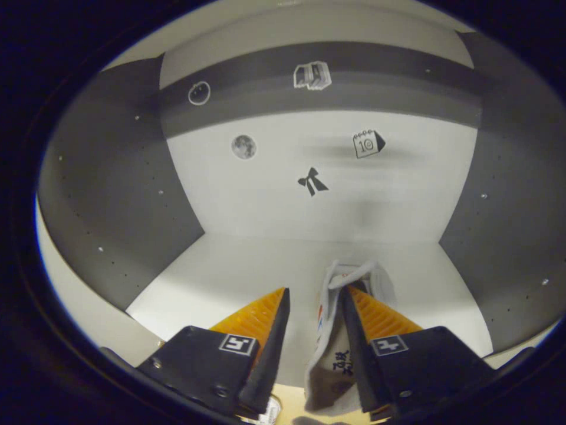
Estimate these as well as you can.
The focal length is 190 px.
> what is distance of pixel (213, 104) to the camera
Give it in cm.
21.8 cm
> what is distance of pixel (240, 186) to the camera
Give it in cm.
30.1 cm
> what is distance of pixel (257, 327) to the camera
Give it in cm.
9.1 cm
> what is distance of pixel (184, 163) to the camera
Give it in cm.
29.8 cm
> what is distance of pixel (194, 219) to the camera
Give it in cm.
37.5 cm
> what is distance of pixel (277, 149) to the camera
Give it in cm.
24.4 cm
